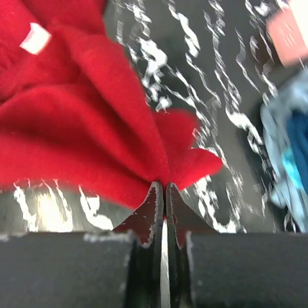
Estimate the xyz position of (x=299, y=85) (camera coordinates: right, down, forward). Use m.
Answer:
(0.178, -0.083, 0.295)

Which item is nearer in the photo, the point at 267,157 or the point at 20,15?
the point at 20,15

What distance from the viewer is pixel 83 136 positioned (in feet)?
0.786

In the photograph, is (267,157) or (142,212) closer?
(142,212)

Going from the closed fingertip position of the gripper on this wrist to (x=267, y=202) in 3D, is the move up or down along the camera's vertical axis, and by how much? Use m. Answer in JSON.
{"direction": "down", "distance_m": 0.046}

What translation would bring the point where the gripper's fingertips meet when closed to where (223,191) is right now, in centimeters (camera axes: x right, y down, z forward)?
(8.6, 2.9, 18.0)

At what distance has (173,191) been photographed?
0.405ft

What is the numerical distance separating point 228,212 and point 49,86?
0.852 feet

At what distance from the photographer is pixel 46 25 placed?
29.2 cm

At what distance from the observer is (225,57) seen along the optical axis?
0.325 metres

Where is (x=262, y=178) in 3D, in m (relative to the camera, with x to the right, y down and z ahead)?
(0.148, 0.033, 0.334)

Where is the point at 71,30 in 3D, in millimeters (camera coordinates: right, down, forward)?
(-88, -132, 274)

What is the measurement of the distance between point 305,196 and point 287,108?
0.116 metres

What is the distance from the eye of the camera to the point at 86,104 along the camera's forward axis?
0.234 metres

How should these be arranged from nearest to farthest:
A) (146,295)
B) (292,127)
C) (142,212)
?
(146,295), (142,212), (292,127)

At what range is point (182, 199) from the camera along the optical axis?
0.372 feet

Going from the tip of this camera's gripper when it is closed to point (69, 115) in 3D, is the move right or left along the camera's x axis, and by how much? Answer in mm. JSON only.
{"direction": "left", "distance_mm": 86}

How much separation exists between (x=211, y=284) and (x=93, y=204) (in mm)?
299

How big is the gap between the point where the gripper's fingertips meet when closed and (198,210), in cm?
19.3

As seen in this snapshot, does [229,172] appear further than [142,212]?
Yes

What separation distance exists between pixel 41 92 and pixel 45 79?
3.6 cm

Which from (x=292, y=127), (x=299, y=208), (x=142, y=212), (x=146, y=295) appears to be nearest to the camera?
(x=146, y=295)

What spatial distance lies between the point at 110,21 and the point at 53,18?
6.4cm

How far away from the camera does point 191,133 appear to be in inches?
11.90

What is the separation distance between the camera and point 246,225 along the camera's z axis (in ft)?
1.094

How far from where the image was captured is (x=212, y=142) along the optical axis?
326 mm

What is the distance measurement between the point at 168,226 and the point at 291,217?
0.322 m
